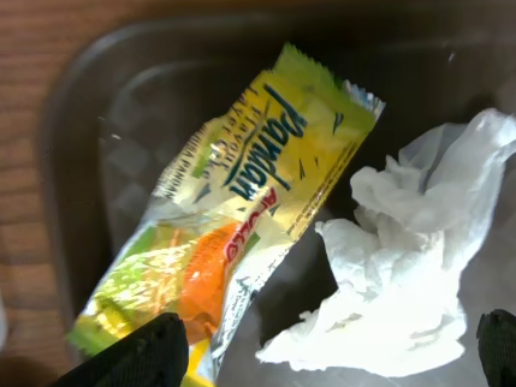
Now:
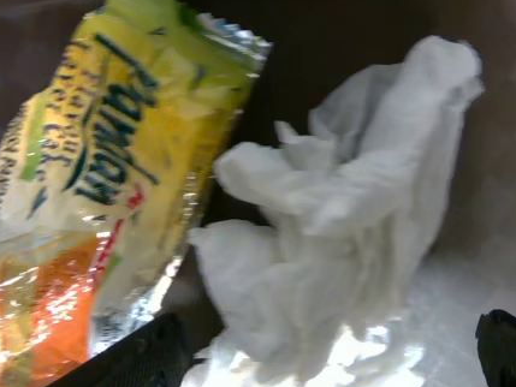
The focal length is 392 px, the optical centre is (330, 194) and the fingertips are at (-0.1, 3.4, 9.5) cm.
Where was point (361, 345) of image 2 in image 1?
[423, 320]
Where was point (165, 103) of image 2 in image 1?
[309, 136]
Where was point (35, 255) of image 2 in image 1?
[199, 229]
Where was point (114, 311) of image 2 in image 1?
[247, 277]
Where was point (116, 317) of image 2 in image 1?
[247, 281]
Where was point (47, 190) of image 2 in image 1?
[210, 185]
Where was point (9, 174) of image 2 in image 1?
[183, 172]
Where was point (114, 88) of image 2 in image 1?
[271, 121]
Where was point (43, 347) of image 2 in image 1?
[186, 299]
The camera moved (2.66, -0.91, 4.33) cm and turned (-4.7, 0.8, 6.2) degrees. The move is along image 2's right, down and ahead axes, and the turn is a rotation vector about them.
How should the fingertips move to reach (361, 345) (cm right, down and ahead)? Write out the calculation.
Same point in image 1: (423, 320)
Lens distortion: small
Corrected for the turn = (423, 320) rotated by (4.7, -0.8, -6.2) degrees = (426, 275)
Shift in y = 275 − 345 = -70 px
Pixels from centre = 275 − 194 = 81 px
Depth = (focal length × move down − pixels from centre × move ahead) ÷ shift = (392 × (-0.91) − 81 × 4.33) ÷ (-70) = (-356.72 − 350.73) ÷ (-70) = -707.45 ÷ (-70) = 10.1 cm
Right of the camera = (x − centre x) × depth ÷ focal length = (361 − 330) × 10.1 ÷ 392 = 0.8 cm
Down from the camera = (y − centre y) × depth ÷ focal length = (345 − 194) × 10.1 ÷ 392 = 3.9 cm
From the fingertips = (right, down, depth) − fingertips = (0.8, 3.9, 10.1) − (-0.1, 3.4, 9.5) = (0.9, 0.5, 0.6) cm
Is that point where the fingertips would close? yes
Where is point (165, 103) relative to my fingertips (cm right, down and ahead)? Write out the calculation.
Same point in image 1: (309, 136)
Lens distortion: small
Corrected for the turn = (309, 136) rotated by (4.7, -0.8, -6.2) degrees = (295, 106)
Shift in x = 295 − 165 = 130 px
Pixels from centre = 295 − 330 = -35 px
Depth = (focal length × move right − pixels from centre × move ahead) ÷ shift = (392 × 2.66 − (-35) × 4.33) ÷ 130 = (1042.72 − (-151.55)) ÷ 130 = 1194.27 ÷ 130 = 9.2 cm
Right of the camera = (x − centre x) × depth ÷ focal length = (165 − 330) × 9.2 ÷ 392 = -3.9 cm
Down from the camera = (y − centre y) × depth ÷ focal length = (103 − 194) × 9.2 ÷ 392 = -2.1 cm
From the fingertips = (right, down, depth) − fingertips = (-3.9, -2.1, 9.2) − (-0.1, 3.4, 9.5) = (-3.8, -5.5, -0.3) cm
Is that point where the fingertips would close? no
